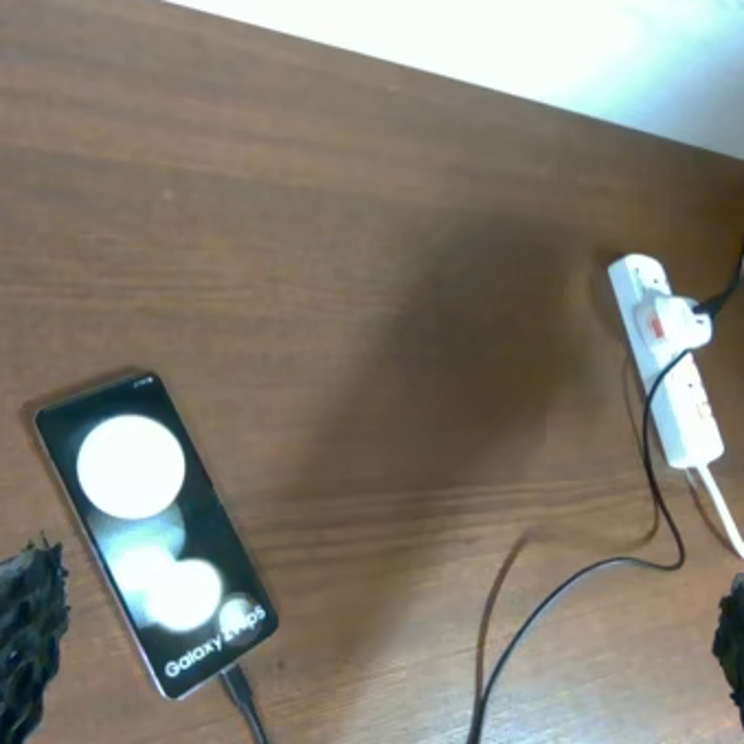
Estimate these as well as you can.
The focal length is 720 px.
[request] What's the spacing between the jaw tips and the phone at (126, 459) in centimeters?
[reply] 32.7 centimetres
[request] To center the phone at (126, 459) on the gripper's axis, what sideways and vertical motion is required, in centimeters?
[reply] left: 15.2 centimetres, down: 15.0 centimetres
